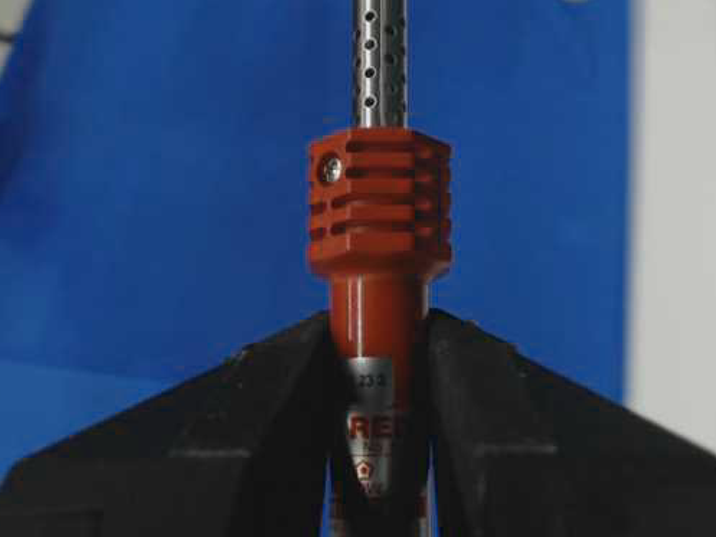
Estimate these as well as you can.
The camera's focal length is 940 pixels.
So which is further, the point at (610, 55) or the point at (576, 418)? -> The point at (610, 55).
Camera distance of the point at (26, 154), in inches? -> Approx. 17.0 inches.
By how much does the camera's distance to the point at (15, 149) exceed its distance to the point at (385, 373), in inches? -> Approx. 11.3 inches.
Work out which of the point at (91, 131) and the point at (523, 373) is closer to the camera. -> The point at (523, 373).
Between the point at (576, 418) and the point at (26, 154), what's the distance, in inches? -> Approx. 15.1 inches.
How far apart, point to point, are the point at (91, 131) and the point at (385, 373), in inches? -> Approx. 12.7 inches.
